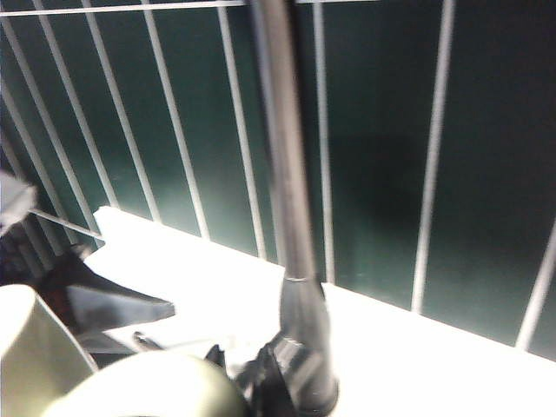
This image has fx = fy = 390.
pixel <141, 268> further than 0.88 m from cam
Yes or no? no
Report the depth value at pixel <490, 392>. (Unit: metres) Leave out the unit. 0.318
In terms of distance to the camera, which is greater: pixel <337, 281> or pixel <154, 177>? pixel <154, 177>
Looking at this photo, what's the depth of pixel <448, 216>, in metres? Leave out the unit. 0.274
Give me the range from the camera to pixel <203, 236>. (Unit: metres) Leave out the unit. 0.456
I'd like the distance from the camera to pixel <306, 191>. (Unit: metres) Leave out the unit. 0.227
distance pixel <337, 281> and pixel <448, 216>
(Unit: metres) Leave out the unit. 0.135
